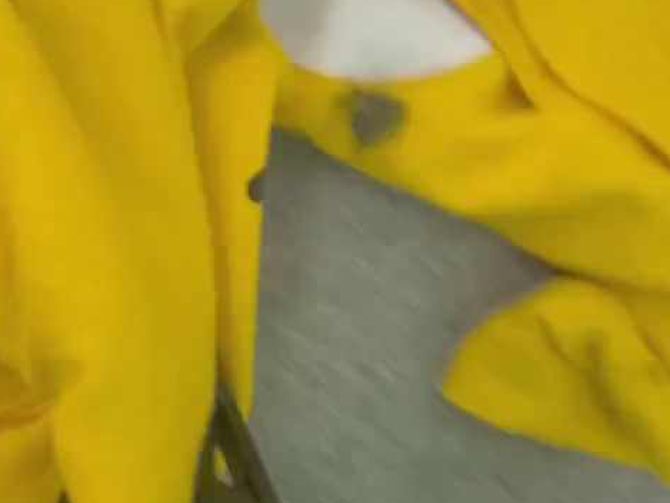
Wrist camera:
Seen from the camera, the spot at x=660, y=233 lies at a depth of 122 mm.
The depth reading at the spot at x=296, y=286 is 122 mm.
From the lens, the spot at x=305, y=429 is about 120 mm away.
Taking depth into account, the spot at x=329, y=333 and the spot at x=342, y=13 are 52 mm apart.
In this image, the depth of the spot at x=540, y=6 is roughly 120 mm.
